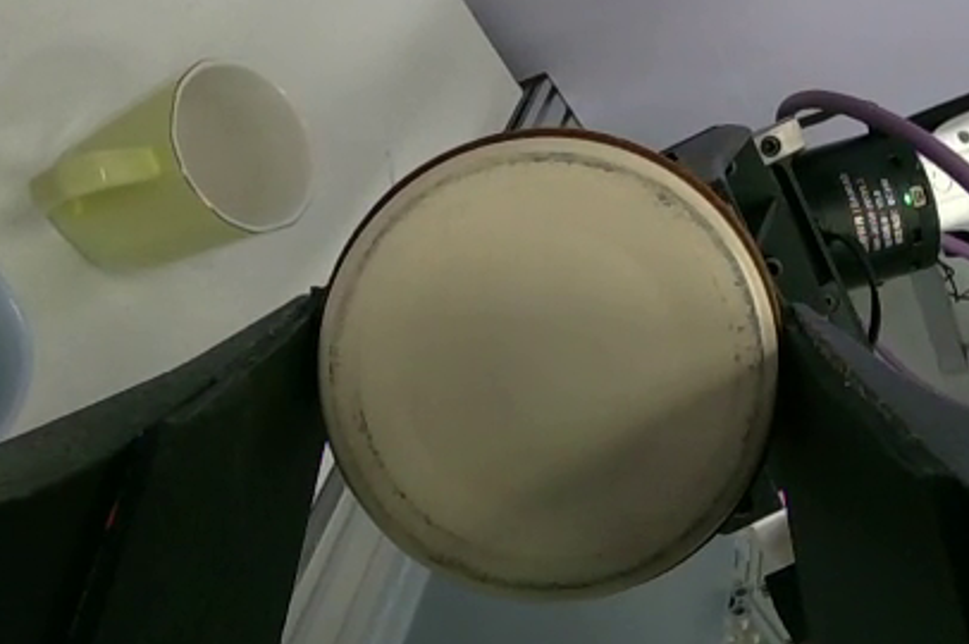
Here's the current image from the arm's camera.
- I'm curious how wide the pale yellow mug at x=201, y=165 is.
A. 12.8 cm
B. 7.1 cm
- B. 7.1 cm
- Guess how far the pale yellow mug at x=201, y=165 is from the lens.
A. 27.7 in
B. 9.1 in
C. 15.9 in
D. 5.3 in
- C. 15.9 in
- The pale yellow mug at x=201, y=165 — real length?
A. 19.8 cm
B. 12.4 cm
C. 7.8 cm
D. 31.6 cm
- B. 12.4 cm
